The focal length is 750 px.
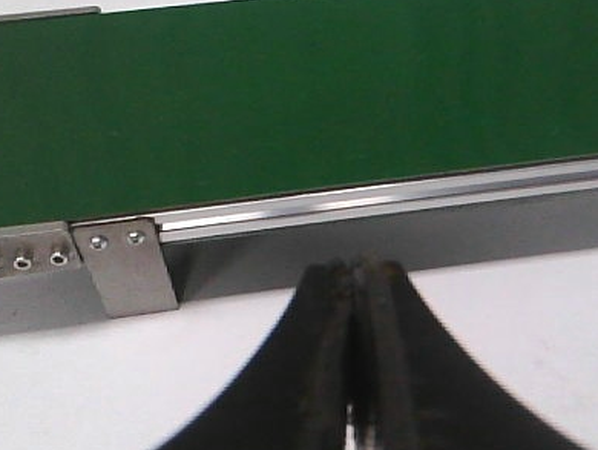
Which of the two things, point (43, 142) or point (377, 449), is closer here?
point (377, 449)

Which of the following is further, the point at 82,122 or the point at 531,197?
the point at 82,122

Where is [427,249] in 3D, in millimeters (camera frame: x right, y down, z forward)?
(67, 13, 391)

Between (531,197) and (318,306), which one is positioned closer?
(318,306)

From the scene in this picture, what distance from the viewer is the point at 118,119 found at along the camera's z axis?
36.6 centimetres

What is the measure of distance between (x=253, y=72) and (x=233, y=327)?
0.127m

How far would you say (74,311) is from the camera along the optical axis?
0.383m

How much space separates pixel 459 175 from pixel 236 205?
0.099 metres

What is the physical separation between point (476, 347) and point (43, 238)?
0.198m

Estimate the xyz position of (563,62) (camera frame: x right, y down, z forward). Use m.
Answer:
(0.134, -0.082, 0.368)

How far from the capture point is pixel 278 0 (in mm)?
417

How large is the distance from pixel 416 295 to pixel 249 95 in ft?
0.912

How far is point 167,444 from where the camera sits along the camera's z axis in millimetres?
72

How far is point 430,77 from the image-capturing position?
0.368m

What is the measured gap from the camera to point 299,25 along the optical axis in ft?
1.319

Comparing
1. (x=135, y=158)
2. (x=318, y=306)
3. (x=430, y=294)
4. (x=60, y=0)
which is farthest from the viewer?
(x=60, y=0)

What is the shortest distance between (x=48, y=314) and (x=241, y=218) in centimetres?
11.7

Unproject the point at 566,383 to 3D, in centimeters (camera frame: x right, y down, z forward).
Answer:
(12.0, 7.0, 34.1)

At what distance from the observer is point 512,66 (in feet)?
1.210

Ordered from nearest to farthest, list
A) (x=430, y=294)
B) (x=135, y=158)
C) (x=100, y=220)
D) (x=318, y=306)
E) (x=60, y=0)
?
(x=318, y=306) → (x=100, y=220) → (x=135, y=158) → (x=430, y=294) → (x=60, y=0)

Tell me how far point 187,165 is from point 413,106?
0.361ft

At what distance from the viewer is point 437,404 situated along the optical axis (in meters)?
0.078

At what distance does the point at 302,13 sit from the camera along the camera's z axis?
0.409 metres
